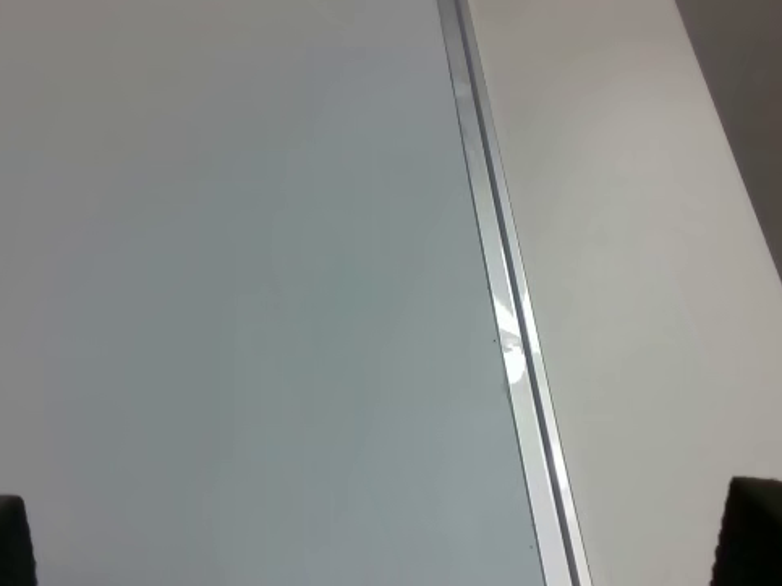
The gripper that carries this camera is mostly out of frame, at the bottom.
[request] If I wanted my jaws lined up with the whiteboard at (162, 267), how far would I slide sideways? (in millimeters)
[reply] 78 millimetres left.
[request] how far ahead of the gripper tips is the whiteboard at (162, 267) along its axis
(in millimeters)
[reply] 310 millimetres or so.
